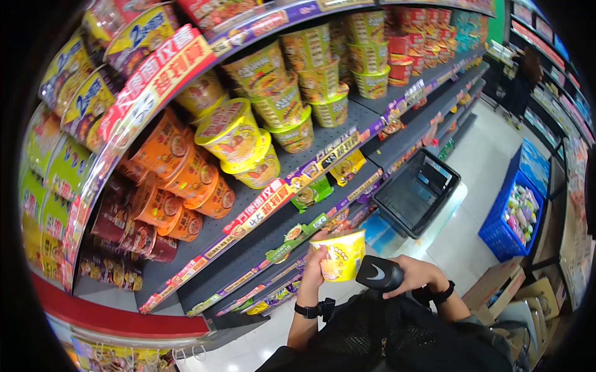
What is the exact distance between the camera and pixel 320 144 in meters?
0.531

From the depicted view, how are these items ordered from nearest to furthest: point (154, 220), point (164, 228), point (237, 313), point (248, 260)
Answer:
point (154, 220)
point (164, 228)
point (248, 260)
point (237, 313)

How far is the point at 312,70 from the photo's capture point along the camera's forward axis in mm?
377

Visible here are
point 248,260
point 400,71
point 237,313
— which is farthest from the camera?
point 237,313

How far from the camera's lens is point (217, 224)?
49.7 cm

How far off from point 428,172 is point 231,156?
1.102 meters

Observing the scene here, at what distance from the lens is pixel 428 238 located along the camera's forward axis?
0.981 metres

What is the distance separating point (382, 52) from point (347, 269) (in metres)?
0.599

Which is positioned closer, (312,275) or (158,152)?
(158,152)

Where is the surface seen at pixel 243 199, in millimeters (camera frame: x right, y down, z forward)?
(-187, 20, 513)

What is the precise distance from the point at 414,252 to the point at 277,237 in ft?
2.497

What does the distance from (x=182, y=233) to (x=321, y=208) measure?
52.0 centimetres

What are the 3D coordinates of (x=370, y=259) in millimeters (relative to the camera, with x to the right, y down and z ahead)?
(131, 146, 381)

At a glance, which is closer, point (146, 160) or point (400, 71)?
point (146, 160)

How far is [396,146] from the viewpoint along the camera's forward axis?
2.718 ft

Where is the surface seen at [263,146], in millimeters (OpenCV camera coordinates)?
(-110, -107, 431)

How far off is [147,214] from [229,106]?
330mm

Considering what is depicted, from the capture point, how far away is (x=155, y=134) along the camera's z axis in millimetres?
257

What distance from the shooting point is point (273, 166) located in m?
0.478

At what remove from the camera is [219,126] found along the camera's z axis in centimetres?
34.9

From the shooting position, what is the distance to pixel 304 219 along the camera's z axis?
0.760 m

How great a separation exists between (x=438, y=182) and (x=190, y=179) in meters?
1.216
